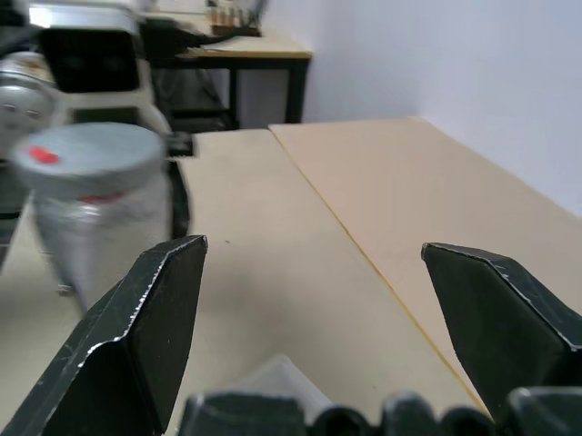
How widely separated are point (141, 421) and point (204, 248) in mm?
47

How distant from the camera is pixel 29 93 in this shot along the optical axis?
0.732 feet

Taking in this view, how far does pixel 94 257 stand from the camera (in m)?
0.140

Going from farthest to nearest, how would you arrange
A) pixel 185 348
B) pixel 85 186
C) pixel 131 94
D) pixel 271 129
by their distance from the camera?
pixel 271 129 → pixel 131 94 → pixel 85 186 → pixel 185 348

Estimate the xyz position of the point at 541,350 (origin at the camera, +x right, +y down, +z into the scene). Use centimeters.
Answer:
(4.4, 2.3, 6.0)

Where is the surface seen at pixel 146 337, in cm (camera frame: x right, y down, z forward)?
(-2.4, 2.1, 6.2)

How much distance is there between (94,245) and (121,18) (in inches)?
4.09

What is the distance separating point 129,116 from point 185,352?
15.9 cm

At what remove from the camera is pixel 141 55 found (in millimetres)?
173

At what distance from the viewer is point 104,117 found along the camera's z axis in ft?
0.637

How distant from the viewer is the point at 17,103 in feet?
0.731

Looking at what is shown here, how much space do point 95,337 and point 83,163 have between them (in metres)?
0.092

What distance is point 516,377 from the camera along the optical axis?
0.218 feet

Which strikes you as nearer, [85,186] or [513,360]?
[513,360]

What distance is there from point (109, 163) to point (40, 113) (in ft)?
0.481

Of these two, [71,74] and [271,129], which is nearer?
[71,74]

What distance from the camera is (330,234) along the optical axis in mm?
475

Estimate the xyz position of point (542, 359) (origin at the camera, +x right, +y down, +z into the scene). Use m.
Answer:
(0.044, 0.024, 0.061)

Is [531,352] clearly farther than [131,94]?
No

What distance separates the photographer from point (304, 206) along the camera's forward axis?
52.3 centimetres

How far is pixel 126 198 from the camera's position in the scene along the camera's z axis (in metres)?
0.136

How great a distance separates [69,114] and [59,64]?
33mm

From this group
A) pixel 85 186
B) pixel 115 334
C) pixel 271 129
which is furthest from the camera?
pixel 271 129
